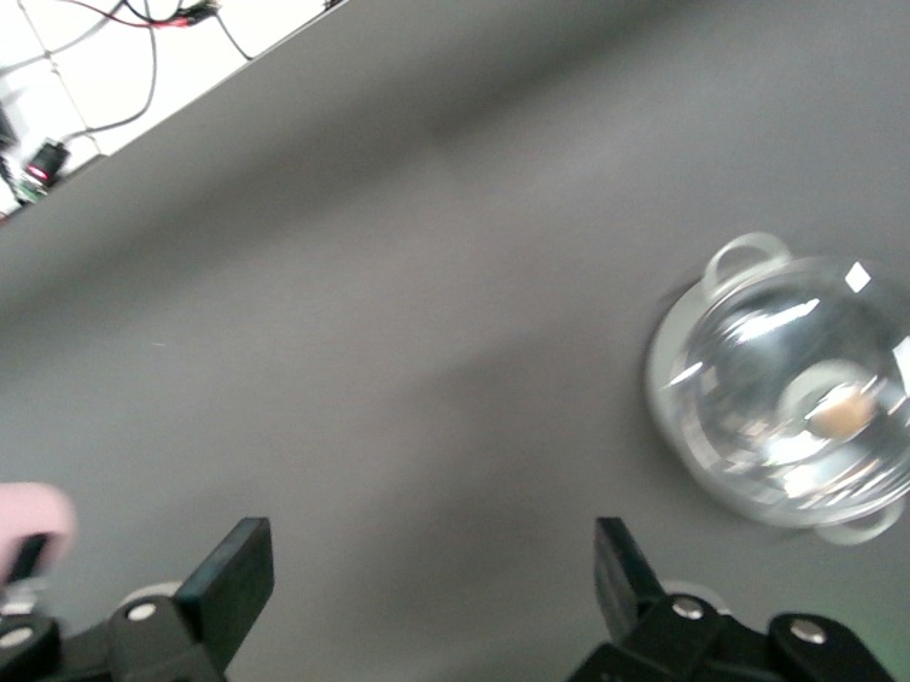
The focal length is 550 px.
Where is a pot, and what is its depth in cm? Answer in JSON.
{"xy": [778, 377], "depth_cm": 59.3}
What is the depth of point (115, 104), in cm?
69.8
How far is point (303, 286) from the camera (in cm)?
68.8
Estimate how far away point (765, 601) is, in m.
0.651
